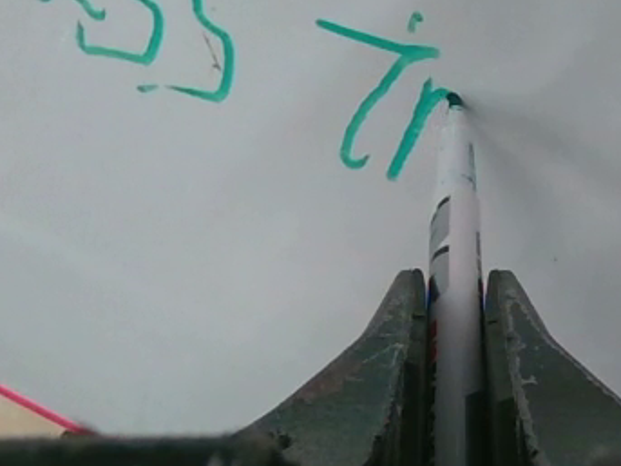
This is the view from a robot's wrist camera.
Input: Can you tell if the spot at (247, 325) is closer to the camera than the spot at (458, 147)? (yes/no)
Output: no
Input: Work out how far the spot at (379, 434) is from the camera's viewpoint.
Output: about 7 centimeters
Input: Camera-to-spot at (210, 209) range?
Output: about 25 centimeters
